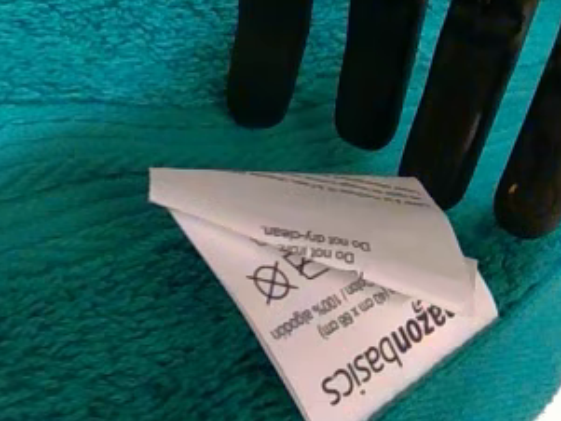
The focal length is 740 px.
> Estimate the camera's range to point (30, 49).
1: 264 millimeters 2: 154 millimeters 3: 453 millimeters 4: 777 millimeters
2
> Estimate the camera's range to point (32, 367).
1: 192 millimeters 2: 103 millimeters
2
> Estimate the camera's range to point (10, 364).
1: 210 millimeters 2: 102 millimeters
2
